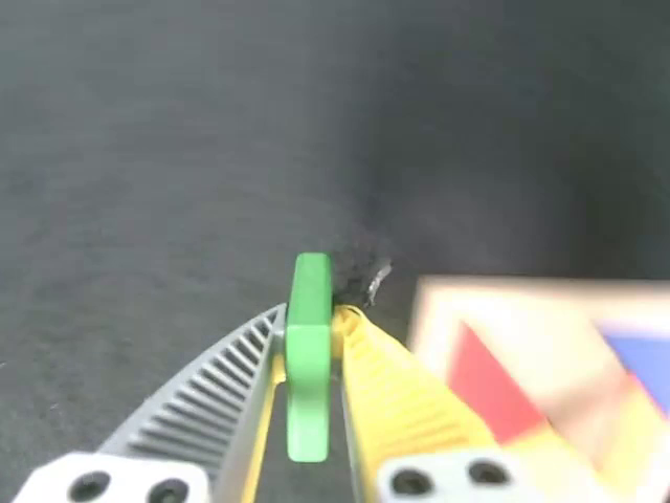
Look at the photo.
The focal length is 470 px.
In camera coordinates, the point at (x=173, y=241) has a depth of 6 inches.
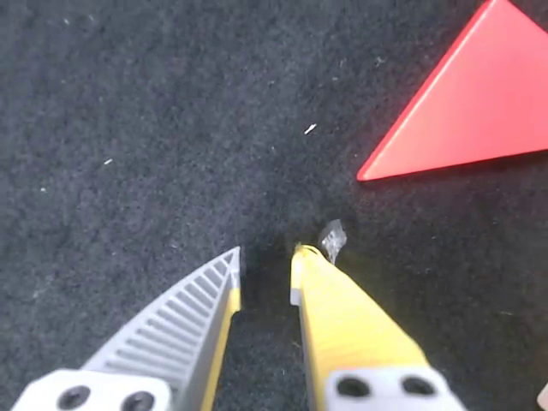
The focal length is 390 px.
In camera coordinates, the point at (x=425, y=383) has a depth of 3 inches.
